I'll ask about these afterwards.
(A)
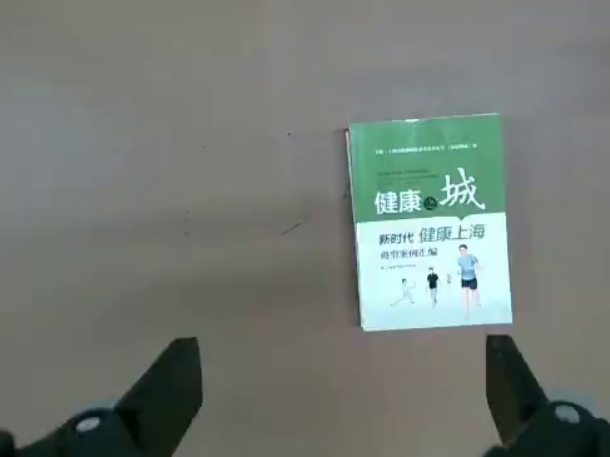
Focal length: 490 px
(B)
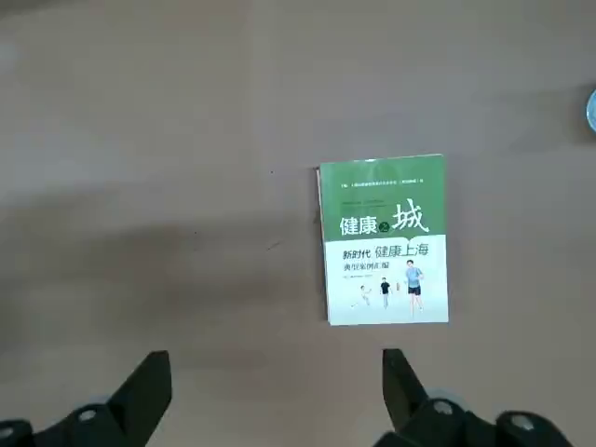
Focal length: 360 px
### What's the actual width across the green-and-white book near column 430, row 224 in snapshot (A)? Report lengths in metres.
0.175 m

